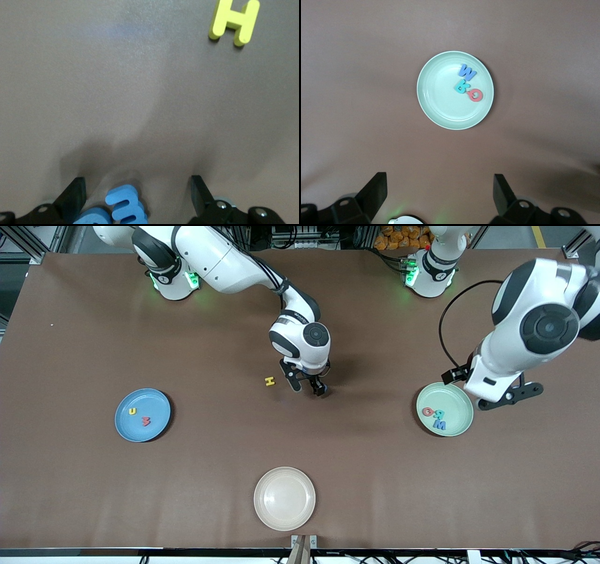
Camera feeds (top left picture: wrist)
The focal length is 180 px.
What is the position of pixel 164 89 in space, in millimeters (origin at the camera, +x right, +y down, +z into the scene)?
(11, -18, 141)

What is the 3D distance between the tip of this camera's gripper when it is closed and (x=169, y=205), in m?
0.04

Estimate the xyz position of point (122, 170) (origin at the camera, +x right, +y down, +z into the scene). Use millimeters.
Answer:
(-23, 46, 146)

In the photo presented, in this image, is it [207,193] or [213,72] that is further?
[213,72]

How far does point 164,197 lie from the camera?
5.86 inches

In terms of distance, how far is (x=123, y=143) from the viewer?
0.14 m

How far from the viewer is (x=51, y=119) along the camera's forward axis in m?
0.14

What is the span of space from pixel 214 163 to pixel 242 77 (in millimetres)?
73

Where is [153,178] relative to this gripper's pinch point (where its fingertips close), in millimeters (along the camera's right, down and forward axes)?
(13, -7, -17)

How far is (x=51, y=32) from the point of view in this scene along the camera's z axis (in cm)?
13.5

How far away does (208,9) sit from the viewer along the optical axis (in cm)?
13.6

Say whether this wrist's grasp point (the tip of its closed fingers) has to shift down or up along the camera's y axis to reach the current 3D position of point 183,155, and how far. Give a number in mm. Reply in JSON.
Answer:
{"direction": "up", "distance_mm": 25}

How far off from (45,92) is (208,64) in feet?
0.42

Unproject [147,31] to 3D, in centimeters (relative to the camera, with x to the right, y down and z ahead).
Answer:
(-0.2, -6.2, 13.7)

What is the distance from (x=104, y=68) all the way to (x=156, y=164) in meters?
0.09

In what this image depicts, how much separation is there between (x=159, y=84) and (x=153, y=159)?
0.06 meters

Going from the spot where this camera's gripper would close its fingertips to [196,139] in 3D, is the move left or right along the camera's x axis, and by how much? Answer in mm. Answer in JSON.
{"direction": "right", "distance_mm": 48}

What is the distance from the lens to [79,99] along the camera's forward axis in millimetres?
140

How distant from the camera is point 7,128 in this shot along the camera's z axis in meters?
0.14

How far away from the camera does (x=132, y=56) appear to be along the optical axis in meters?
0.14

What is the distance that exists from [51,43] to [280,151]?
0.20 metres

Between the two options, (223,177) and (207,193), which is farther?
(223,177)

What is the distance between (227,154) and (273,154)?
0.04 meters

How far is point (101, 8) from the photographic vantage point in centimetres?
13.4
